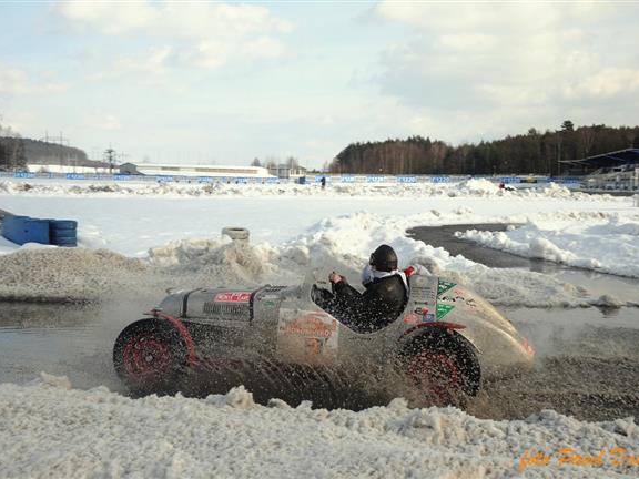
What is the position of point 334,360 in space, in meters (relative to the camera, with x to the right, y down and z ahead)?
(0.15, 1.18, 5.86)

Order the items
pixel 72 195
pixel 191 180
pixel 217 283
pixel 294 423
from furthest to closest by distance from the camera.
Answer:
pixel 191 180
pixel 72 195
pixel 217 283
pixel 294 423

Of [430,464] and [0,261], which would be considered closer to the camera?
[430,464]

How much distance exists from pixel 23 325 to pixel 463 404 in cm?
661

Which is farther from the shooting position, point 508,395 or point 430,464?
point 508,395

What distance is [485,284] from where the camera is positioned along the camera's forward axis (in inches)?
467

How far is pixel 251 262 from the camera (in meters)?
12.7

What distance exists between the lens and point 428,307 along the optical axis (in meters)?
5.95

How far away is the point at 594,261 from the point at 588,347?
7.82 m

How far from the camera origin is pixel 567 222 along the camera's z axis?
27.1 m

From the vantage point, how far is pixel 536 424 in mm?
4731

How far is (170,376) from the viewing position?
6116 millimetres

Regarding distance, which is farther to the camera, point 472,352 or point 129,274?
point 129,274

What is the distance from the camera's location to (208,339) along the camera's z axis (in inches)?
245

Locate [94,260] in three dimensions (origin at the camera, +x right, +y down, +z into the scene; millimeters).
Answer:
(-4778, 437, 12798)

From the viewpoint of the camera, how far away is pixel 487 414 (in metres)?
5.50

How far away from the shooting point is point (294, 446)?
4.13 metres

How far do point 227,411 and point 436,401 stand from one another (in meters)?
2.00

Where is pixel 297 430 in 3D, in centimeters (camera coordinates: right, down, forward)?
(-16, 142, 447)

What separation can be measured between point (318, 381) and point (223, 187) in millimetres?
45585

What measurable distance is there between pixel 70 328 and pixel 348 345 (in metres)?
4.91

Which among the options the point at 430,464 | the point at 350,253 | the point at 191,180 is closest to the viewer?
the point at 430,464

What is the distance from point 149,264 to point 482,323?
9.20 m
